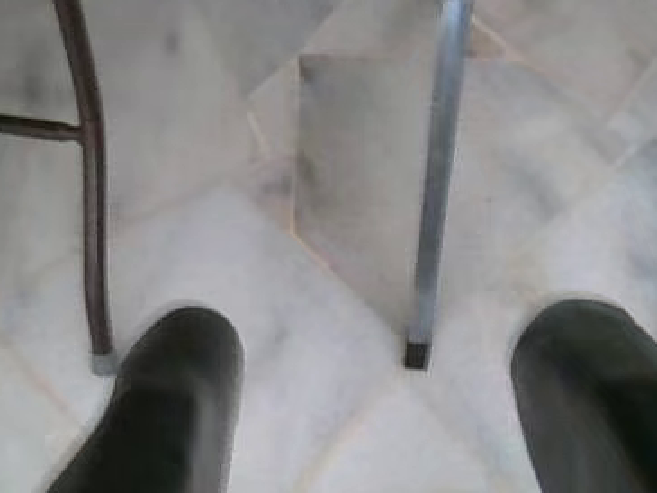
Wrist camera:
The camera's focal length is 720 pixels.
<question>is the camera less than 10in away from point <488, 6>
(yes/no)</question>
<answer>no</answer>
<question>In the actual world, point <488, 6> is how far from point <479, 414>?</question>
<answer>roughly 17.2in</answer>
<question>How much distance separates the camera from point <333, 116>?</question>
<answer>roughly 30.3in</answer>
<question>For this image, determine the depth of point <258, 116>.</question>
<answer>roughly 30.4in</answer>
